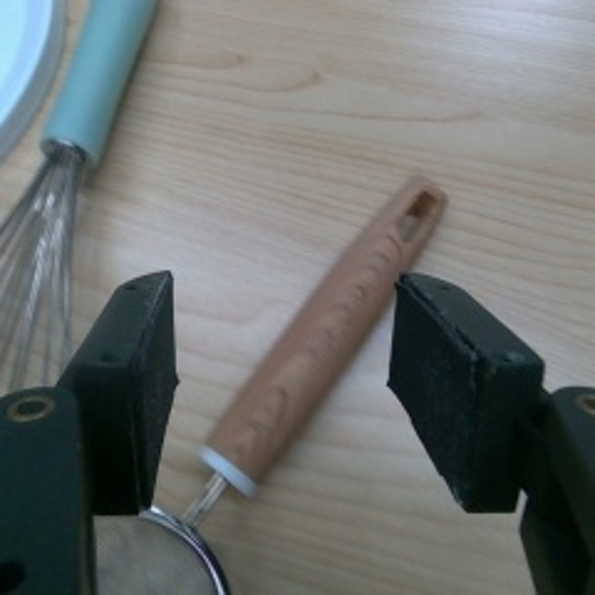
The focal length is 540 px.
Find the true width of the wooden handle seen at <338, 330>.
2.3 centimetres

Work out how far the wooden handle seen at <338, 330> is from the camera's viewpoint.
17.1 centimetres

